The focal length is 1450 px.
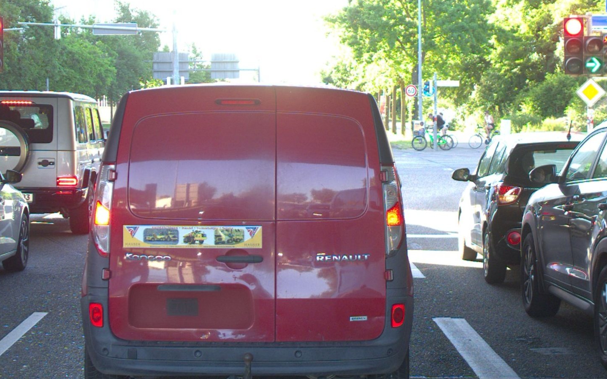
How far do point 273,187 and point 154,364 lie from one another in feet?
3.49

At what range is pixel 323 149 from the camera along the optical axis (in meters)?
7.30

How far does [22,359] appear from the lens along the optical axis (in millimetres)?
9532

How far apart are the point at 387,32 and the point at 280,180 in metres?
72.5

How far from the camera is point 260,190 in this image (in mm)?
7264

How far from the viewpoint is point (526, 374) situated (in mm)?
9259

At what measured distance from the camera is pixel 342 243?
7321 mm

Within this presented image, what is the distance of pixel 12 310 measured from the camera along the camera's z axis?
39.6 feet

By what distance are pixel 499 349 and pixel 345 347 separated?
326 cm

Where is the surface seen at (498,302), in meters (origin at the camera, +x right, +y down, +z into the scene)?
(1.76, 1.01, 13.11)

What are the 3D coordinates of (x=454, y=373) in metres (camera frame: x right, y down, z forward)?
(0.97, 1.18, 9.34)

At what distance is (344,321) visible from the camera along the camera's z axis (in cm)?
730

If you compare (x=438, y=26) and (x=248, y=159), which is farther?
(x=438, y=26)

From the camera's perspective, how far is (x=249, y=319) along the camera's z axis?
7.21 metres

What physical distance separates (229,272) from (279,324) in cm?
36

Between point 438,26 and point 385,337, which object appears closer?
point 385,337

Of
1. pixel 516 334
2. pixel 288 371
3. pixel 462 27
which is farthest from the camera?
pixel 462 27

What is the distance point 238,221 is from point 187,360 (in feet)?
2.42

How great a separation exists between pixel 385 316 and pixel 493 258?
26.3 feet

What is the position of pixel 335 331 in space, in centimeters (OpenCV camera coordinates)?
(16, 72, 732)

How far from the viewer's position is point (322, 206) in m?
7.29

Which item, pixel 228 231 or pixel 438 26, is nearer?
pixel 228 231

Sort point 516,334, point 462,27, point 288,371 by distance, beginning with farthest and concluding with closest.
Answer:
point 462,27, point 516,334, point 288,371
